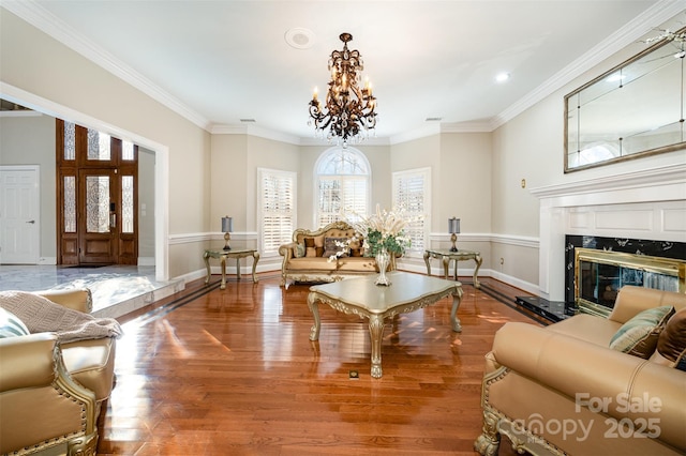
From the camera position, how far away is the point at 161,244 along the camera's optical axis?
487 centimetres

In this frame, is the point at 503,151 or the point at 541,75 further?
the point at 503,151

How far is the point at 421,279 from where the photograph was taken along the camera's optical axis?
3383mm

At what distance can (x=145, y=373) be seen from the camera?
2.33m

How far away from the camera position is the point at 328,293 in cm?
279

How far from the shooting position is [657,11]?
9.05ft

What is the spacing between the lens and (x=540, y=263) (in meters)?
4.25

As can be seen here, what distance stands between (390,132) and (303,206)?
2.59 meters

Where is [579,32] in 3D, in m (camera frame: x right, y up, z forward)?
(2.45, 2.03, 3.16)

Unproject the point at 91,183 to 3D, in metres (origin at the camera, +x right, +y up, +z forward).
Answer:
(-5.68, 1.01, 6.88)

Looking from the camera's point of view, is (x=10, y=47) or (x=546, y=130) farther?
(x=546, y=130)

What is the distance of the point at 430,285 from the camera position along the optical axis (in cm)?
311

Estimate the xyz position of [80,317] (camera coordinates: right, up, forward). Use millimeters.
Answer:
(-1641, -560, 1904)

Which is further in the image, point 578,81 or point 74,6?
point 578,81

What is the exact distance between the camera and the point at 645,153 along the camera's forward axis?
9.37ft

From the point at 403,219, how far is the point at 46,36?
3.99 m

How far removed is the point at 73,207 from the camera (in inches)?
270

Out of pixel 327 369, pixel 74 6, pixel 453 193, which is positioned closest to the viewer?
pixel 327 369

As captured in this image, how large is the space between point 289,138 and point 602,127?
556 cm

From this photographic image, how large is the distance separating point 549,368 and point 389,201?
19.9 feet

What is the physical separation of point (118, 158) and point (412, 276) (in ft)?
23.1

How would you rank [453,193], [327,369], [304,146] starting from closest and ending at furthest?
[327,369], [453,193], [304,146]

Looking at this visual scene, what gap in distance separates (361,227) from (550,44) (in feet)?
9.61
